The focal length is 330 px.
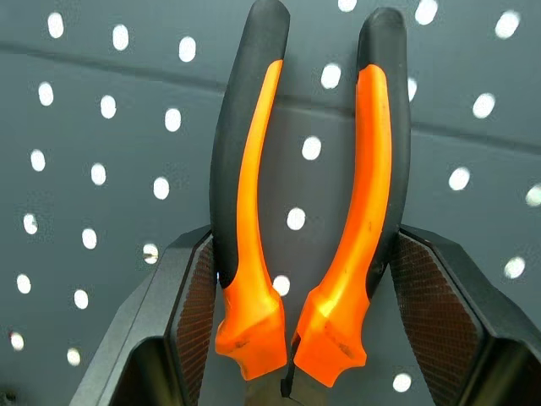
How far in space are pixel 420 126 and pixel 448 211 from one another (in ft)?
0.10

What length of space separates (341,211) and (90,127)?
0.09 meters

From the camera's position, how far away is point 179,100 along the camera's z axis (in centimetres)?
11.1

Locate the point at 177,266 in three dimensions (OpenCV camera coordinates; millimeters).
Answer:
(-19, 14, 72)

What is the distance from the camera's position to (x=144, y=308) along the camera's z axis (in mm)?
64

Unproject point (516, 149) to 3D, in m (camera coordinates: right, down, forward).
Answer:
(0.079, -0.017, 0.103)

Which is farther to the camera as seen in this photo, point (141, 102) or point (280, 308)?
point (141, 102)

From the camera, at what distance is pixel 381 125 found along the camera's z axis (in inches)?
3.28

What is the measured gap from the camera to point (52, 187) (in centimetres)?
12.0

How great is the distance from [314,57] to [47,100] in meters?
0.09

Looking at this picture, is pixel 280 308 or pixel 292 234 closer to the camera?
pixel 280 308

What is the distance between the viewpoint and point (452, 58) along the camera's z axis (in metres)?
0.10

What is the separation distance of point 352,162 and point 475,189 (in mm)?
40

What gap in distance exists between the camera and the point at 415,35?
0.335 ft

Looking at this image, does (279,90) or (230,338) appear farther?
(279,90)

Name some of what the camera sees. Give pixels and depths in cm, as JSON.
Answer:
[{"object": "pliers", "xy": [369, 175], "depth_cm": 8.5}]

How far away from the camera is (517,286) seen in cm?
10.7

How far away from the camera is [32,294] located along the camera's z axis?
0.410 feet
